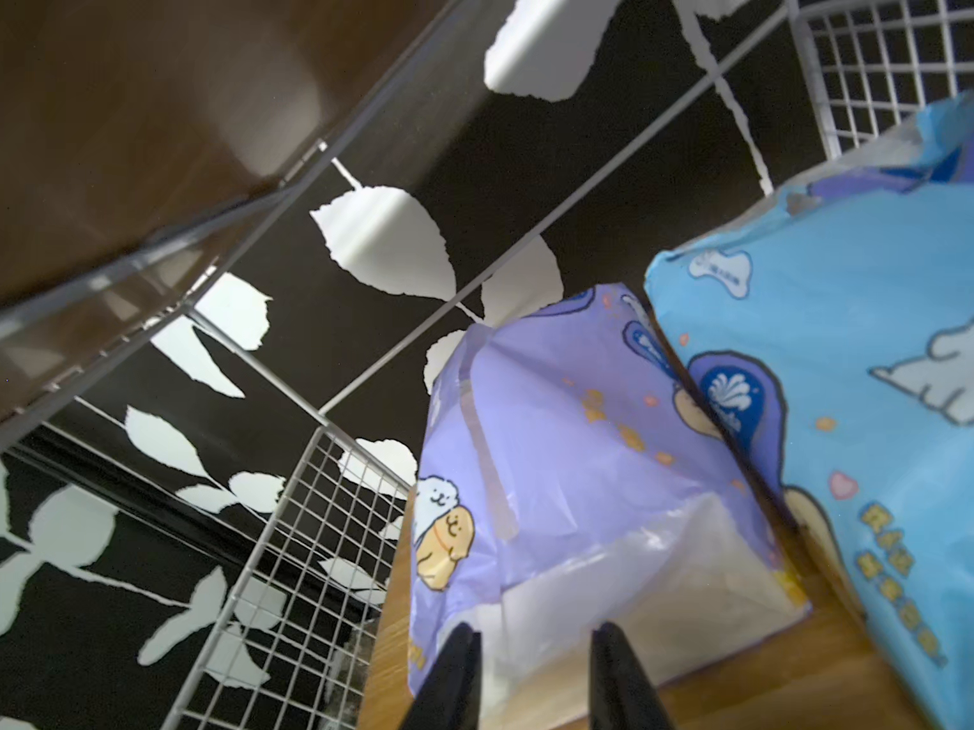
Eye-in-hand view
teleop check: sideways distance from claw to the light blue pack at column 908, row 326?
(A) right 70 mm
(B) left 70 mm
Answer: A
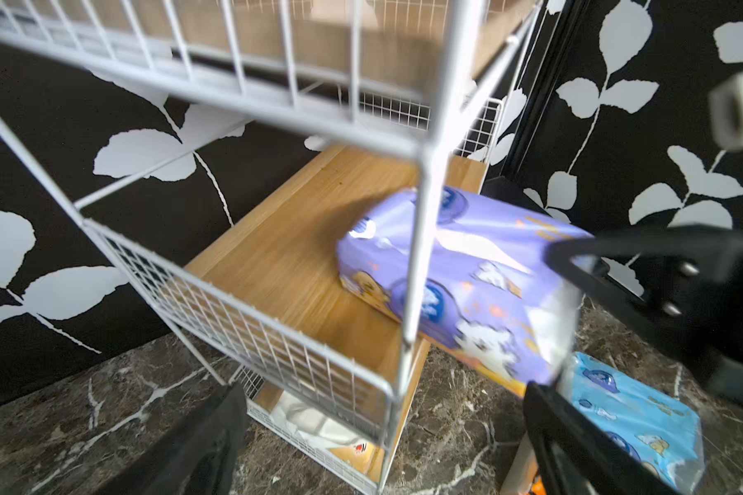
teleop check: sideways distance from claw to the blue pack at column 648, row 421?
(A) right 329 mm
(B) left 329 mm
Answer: A
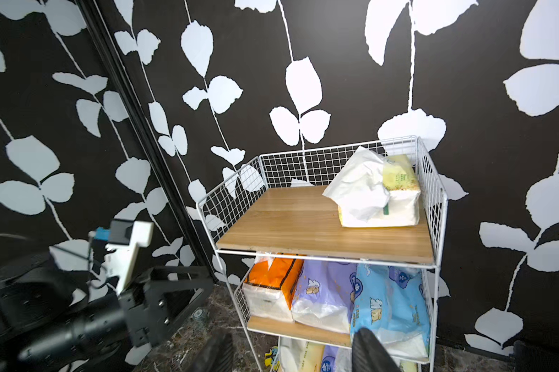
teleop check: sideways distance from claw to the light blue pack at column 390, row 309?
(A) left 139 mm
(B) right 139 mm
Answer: B
